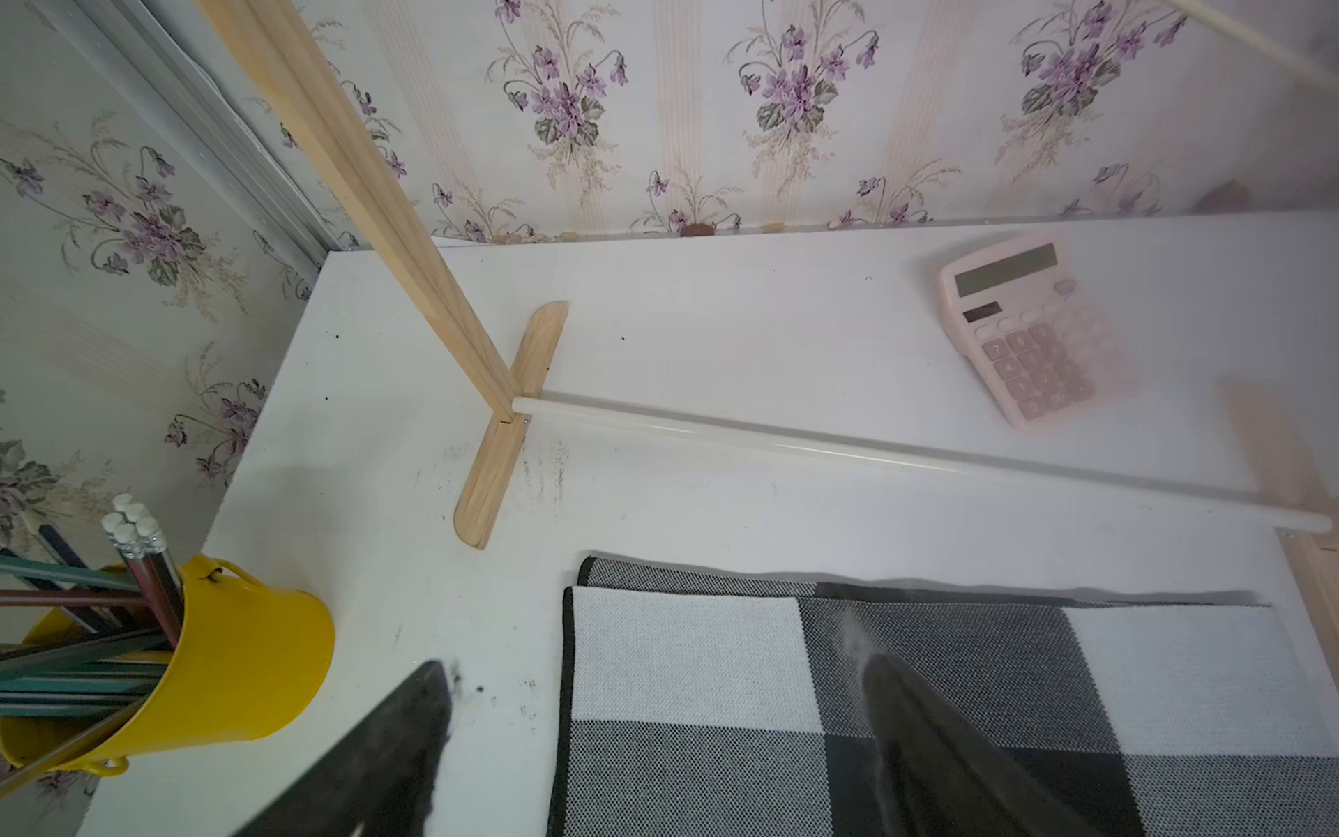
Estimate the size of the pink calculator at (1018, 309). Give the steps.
Real size ~ 14.6 cm
Endpoints: (984, 249), (1075, 411)
Size in the image = sqrt((1075 - 984)**2 + (411 - 249)**2) = 186 px
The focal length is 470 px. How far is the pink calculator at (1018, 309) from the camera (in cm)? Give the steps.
Distance = focal length * real size / size in the image = 470 * 14.6 / 186 = 36.9 cm
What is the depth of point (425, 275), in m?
0.271
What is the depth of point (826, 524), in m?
0.359
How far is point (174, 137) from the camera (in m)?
0.421
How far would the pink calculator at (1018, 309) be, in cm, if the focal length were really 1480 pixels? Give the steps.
Distance = focal length * real size / size in the image = 1480 * 14.6 / 186 = 116.2 cm
